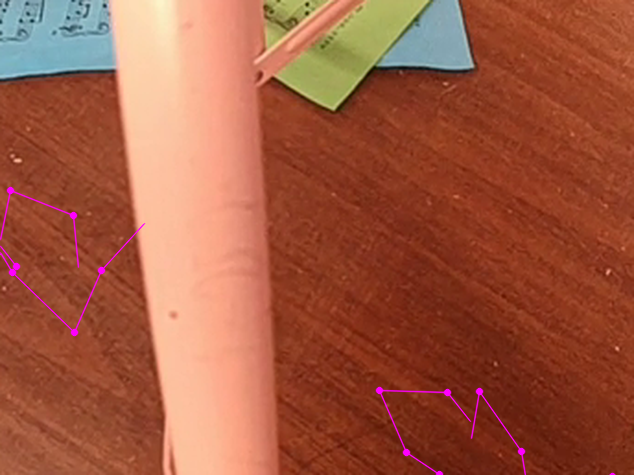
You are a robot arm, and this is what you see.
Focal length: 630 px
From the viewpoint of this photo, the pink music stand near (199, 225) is 56 millimetres away.
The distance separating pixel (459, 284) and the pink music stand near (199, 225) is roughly 175 millimetres.
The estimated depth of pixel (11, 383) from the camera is 198 millimetres.
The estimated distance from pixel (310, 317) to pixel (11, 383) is 109 millimetres.
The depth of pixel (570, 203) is 234 millimetres.
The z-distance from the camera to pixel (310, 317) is 212 millimetres.
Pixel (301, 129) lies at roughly 240 millimetres from the camera.
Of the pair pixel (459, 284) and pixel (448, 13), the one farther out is pixel (448, 13).
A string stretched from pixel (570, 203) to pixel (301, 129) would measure 109 millimetres.
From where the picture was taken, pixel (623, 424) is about 202 millimetres away.
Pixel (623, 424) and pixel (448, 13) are 184 millimetres apart.
